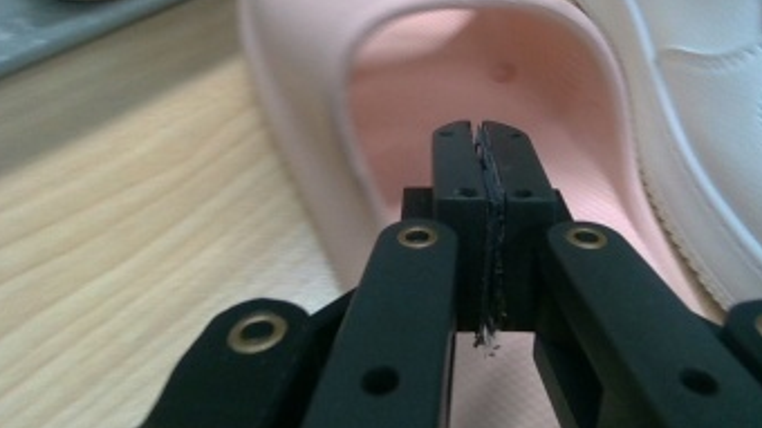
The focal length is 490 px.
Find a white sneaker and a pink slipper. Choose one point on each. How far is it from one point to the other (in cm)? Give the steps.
White sneaker: at (751, 5), depth ≈ 14.6 cm
Pink slipper: at (402, 41), depth ≈ 19.1 cm
Gap across the image ≈ 11.0 cm
Depth gap = 19.1 - 14.6 = 4.5 cm
Distance = √(gap across the image² + depth gap²) = √(11.0² + 4.5²) = 11.9 cm
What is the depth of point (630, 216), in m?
0.156
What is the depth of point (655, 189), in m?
0.183
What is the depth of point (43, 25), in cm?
19.4
